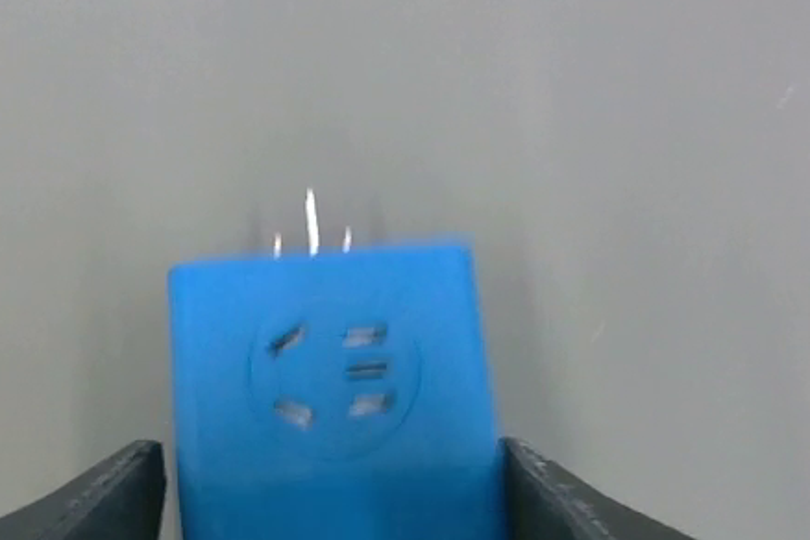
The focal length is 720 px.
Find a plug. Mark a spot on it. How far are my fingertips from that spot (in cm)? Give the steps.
Where the fingertips would meet: pixel (326, 458), depth ≈ 14.9 cm
Plug: pixel (335, 420), depth ≈ 13.0 cm
Forward = object depth − fingertip depth = 13.0 − 14.9 = -1.9 cm
Right of the fingertips ≈ 0.1 cm
Down from the fingertips ≈ -0.9 cm
Total distance = √(forward² + right² + down²) = √((-1.9)² + 0.1² + (-0.9)²) = 2.1 cm
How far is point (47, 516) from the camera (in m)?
0.101
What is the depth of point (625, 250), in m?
0.202
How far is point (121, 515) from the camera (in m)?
0.122
